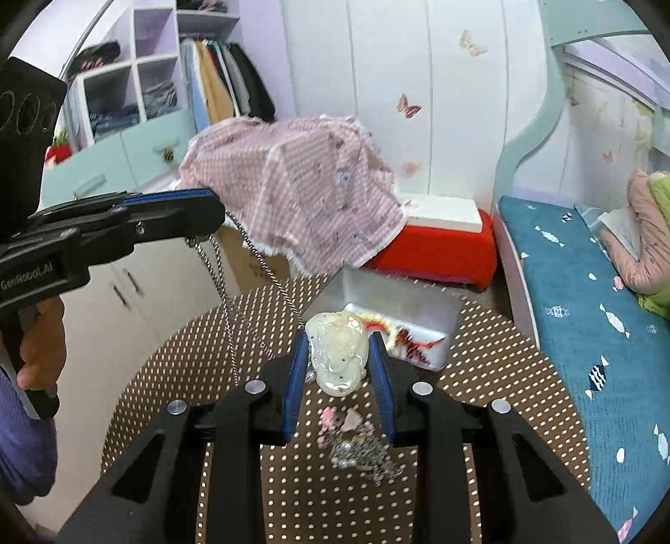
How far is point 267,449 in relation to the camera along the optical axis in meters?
0.205

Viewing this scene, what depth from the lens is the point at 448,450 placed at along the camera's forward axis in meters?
0.050

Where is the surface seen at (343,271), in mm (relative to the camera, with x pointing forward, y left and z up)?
(307, -10, 1)

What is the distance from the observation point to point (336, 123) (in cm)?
101.5

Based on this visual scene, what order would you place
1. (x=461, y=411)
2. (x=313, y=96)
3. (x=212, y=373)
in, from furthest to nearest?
(x=313, y=96)
(x=212, y=373)
(x=461, y=411)

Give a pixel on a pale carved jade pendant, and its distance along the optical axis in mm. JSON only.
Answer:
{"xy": [337, 354], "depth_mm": 118}

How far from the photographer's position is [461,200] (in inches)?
50.98

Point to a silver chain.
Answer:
(223,289)

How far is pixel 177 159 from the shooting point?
865 millimetres

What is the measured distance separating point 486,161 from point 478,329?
1.240 metres

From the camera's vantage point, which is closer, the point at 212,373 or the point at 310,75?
the point at 212,373

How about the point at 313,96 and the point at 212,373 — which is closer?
the point at 212,373

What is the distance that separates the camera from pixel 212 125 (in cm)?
91.6

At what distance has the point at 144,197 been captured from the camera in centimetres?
10.1

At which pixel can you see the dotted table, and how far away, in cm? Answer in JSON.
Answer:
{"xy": [175, 379], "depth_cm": 27.3}

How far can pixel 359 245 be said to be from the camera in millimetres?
1220

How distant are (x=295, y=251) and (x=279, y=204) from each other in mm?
174

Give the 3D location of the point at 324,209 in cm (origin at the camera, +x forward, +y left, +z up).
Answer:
(100.6, 4.2, 24.4)

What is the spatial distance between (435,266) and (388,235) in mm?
292

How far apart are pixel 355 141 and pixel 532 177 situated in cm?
97.8
